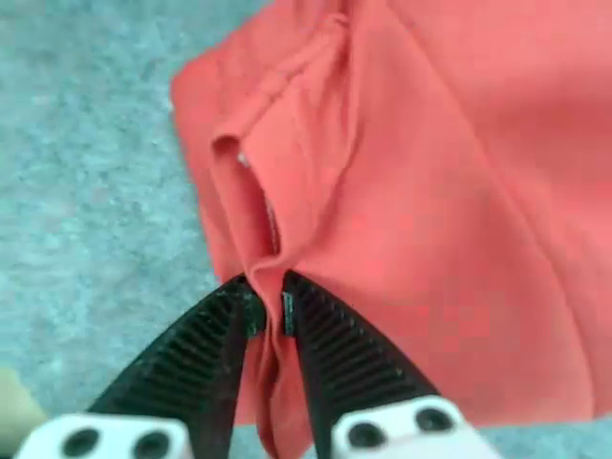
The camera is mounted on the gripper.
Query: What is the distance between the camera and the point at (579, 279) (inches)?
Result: 4.8 inches, roughly.
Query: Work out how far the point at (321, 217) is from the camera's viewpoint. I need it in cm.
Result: About 11.0 centimetres from the camera.
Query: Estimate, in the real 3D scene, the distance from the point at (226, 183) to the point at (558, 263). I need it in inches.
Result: About 3.7 inches.
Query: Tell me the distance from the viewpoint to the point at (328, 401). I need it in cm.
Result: 8.4 centimetres.
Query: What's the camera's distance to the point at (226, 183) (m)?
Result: Estimated at 0.101 metres.
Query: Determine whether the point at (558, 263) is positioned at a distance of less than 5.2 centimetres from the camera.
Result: no
